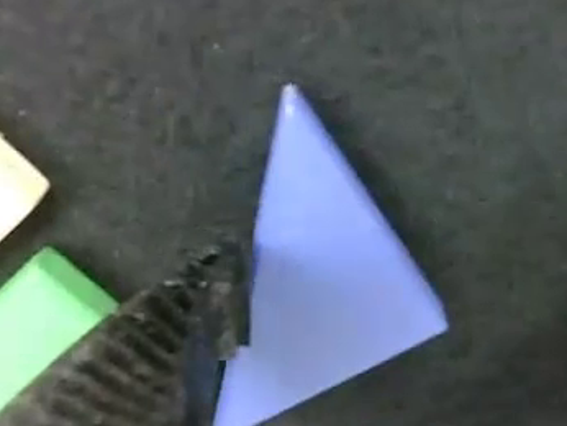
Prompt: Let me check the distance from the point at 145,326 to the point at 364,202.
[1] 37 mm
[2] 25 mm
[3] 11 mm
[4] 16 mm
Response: 1

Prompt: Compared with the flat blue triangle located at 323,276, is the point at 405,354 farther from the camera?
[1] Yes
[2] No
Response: 1

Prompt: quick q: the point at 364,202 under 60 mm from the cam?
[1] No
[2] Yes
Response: 1

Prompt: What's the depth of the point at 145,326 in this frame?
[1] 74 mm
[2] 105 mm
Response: 2

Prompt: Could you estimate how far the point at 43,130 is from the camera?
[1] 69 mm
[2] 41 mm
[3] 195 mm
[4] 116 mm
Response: 4

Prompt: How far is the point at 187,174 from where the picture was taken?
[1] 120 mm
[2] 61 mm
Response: 1

